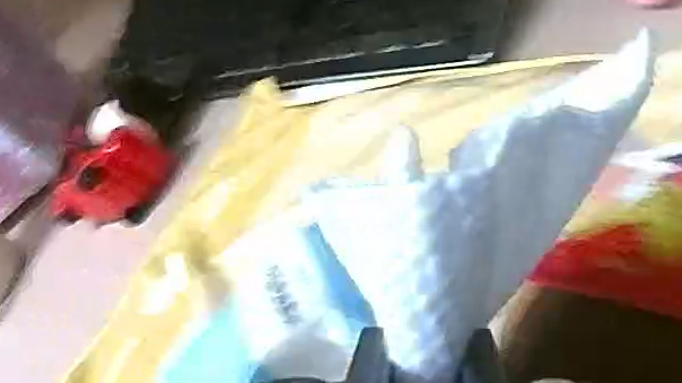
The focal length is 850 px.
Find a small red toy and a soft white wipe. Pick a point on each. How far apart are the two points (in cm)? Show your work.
Small red toy: at (107, 181), depth ≈ 51.4 cm
Soft white wipe: at (433, 247), depth ≈ 12.7 cm
Difference in the image plane ≈ 19.8 cm
Depth difference = 51.4 - 12.7 = 38.7 cm
Distance = sqrt(difference in the image plane^2 + depth difference^2) = sqrt(19.8^2 + 38.7^2) = 43.5 cm
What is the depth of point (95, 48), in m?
0.850
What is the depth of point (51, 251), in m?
0.595
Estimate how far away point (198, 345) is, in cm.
31.6
